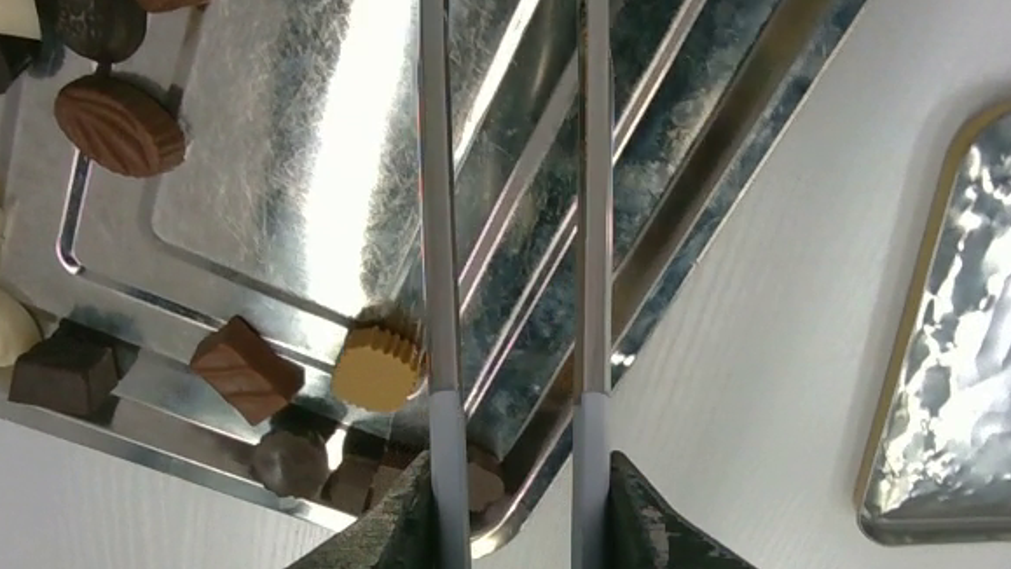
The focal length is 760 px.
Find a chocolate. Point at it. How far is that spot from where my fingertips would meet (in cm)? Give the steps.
Where the fingertips would meet: pixel (524, 460), depth ~ 14.9 cm
Chocolate: pixel (117, 126), depth ~ 21.9 cm
Ahead = object depth - fingertip depth = 21.9 - 14.9 = 7.0 cm
Right of the fingertips ~ -12.0 cm
Down from the fingertips ~ -8.8 cm
Distance = sqrt(ahead**2 + right**2 + down**2) = sqrt(7.0**2 + (-12.0)**2 + (-8.8)**2) = 16.4 cm
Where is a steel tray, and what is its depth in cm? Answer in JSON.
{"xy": [268, 236], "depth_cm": 25.5}
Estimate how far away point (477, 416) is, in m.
0.293
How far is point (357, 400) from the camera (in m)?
0.268
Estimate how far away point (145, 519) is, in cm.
31.9
